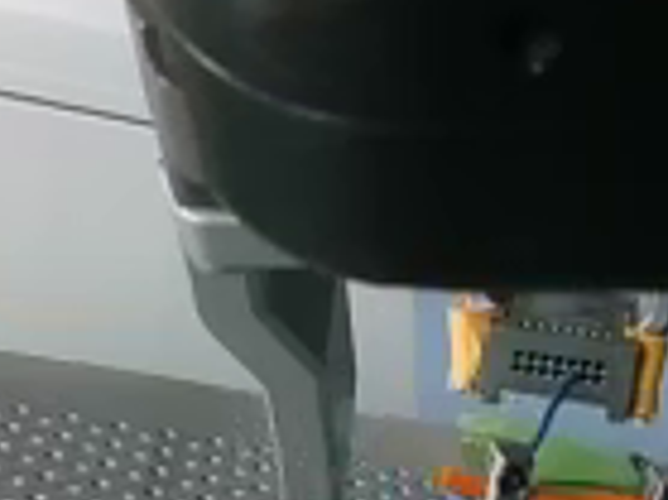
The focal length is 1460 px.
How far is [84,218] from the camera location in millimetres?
1137

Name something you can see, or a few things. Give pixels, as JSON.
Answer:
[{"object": "connector", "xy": [559, 353]}]

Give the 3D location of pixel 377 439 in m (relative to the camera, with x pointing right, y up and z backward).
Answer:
(0.019, -0.086, -0.662)

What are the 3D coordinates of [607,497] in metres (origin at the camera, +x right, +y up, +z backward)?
(0.116, -0.105, -0.608)

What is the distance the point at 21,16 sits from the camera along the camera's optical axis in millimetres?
1158

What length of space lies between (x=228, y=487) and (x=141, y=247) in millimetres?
577

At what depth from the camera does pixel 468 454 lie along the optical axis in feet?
2.176

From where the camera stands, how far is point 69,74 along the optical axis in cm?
113.7

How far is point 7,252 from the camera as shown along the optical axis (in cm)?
114.0

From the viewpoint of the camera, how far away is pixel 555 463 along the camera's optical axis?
2.182 ft

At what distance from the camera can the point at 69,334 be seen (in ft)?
3.800

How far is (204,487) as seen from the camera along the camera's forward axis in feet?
1.899
